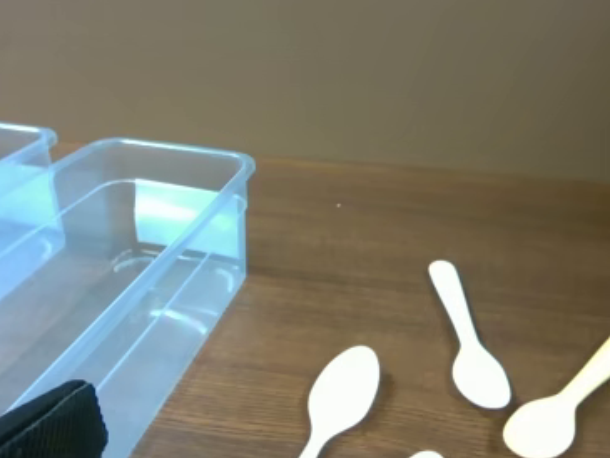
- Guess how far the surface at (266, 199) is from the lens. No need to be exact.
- Approximately 0.55 m
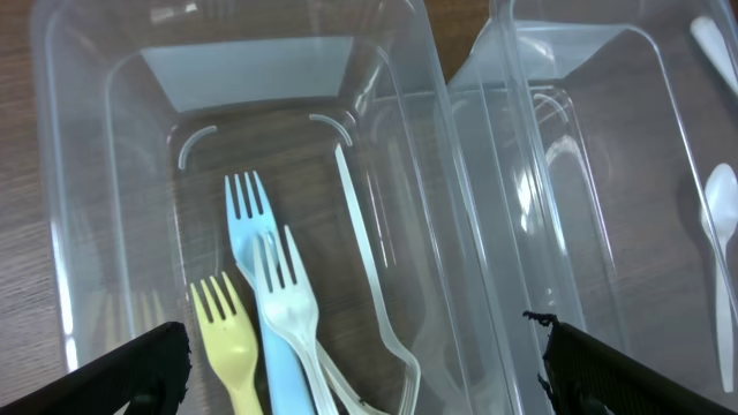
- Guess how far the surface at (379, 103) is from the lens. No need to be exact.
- Approximately 0.24 m
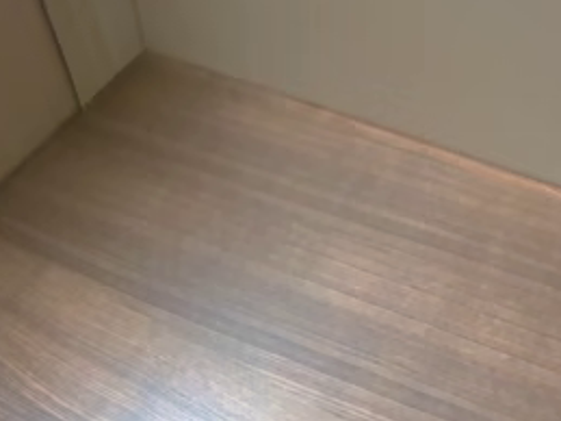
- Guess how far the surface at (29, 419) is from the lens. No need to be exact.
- Approximately 0.53 m
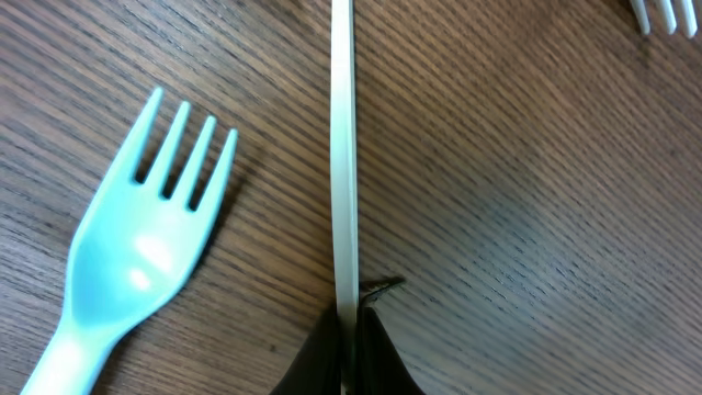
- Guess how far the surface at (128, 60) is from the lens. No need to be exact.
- Approximately 0.07 m
